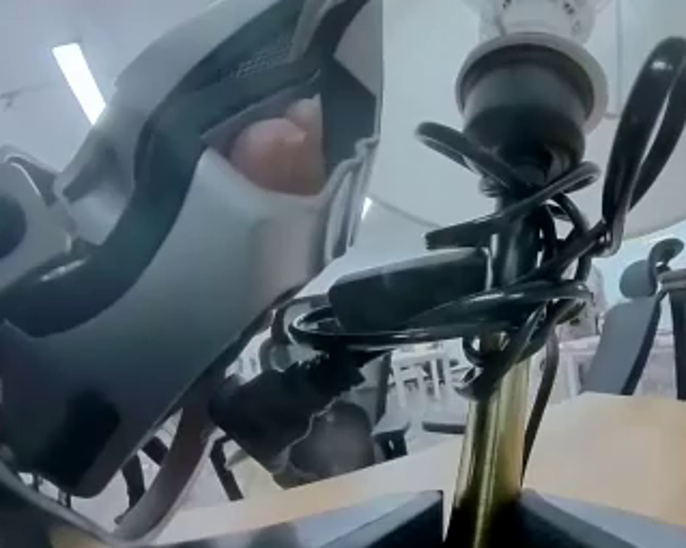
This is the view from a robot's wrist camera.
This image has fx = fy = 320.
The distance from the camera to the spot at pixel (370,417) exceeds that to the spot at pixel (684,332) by 25.8 in.
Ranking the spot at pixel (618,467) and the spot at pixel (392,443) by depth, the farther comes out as the spot at pixel (392,443).
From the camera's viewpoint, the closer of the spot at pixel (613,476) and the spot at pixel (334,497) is the spot at pixel (613,476).
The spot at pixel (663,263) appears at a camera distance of 21.9 in.
